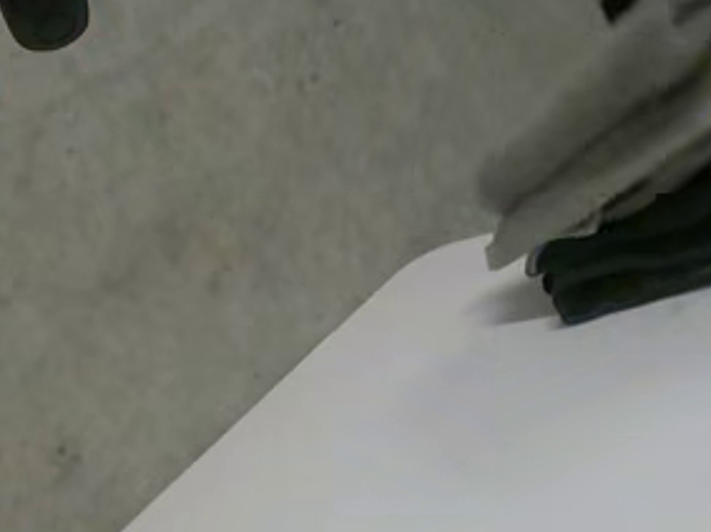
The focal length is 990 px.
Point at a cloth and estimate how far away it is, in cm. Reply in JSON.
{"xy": [649, 114], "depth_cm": 56.9}
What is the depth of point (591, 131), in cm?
59.5
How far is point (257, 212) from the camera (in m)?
0.891
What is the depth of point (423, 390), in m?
0.687
